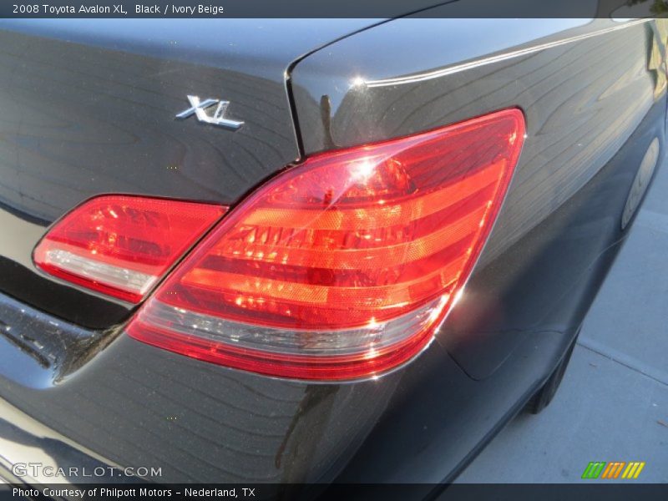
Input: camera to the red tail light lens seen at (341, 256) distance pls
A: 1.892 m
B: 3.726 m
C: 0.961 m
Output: C
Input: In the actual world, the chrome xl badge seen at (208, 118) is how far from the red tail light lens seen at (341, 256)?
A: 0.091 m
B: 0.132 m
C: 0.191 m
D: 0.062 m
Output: C
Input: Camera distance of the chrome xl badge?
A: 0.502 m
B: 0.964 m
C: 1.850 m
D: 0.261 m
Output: B
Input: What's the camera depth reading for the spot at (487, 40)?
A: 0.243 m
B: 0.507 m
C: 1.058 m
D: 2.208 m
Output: C
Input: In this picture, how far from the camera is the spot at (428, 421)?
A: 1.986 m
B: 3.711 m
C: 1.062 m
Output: C
